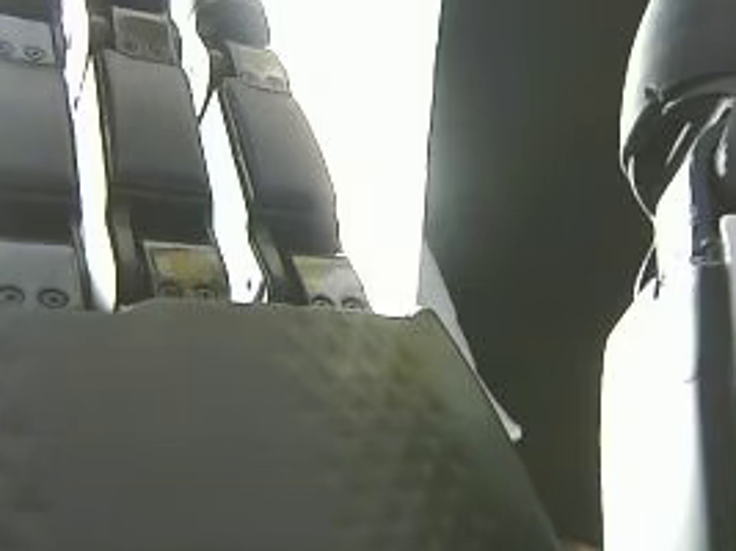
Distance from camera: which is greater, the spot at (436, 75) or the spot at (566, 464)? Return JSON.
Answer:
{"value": "spot at (566, 464)"}
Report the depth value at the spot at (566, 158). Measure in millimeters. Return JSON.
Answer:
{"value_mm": 709}
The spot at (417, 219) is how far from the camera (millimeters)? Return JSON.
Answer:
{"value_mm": 744}
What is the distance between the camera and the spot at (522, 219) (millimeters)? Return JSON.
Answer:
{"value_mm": 749}
